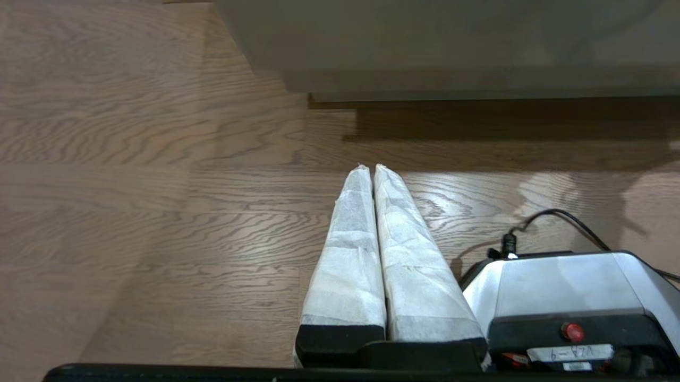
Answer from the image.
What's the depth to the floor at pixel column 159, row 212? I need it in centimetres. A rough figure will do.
88
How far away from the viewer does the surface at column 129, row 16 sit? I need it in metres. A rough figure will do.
1.02
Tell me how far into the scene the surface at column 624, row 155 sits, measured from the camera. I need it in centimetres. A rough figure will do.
86
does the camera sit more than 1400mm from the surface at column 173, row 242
No
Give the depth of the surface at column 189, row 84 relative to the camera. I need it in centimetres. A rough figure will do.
97
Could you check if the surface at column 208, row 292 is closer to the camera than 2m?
Yes
